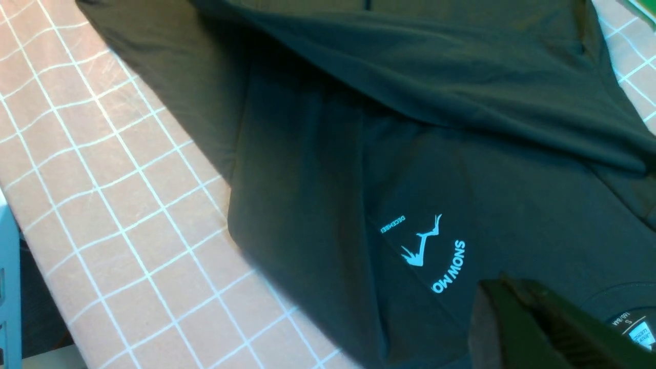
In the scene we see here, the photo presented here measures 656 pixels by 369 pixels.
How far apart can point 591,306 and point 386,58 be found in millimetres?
311

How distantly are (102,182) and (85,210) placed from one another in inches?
1.20

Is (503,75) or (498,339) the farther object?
(503,75)

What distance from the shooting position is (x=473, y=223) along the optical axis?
43.1cm

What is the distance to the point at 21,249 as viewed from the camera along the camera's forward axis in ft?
1.478

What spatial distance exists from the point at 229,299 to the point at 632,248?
0.365 meters

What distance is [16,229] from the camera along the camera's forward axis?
1.441 ft

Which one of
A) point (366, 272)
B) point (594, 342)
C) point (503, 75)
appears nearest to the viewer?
point (594, 342)

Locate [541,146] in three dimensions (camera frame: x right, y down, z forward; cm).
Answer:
(20.5, -4.7, 46.7)

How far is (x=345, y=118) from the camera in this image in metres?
0.475

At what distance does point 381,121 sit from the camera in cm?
47.8

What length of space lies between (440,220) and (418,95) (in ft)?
0.449

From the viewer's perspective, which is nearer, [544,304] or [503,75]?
[544,304]

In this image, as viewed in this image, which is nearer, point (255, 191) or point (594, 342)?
point (594, 342)

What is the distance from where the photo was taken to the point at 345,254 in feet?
1.347

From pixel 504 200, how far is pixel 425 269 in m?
0.105

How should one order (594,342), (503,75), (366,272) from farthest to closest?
(503,75)
(366,272)
(594,342)

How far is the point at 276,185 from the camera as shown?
43.8 centimetres

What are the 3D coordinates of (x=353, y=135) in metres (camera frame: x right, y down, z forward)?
(0.017, -0.058, 0.465)

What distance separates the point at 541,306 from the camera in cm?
9.6

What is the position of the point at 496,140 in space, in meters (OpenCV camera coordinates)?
(0.161, -0.053, 0.468)

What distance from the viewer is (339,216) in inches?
16.81

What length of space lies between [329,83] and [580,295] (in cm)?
31.3
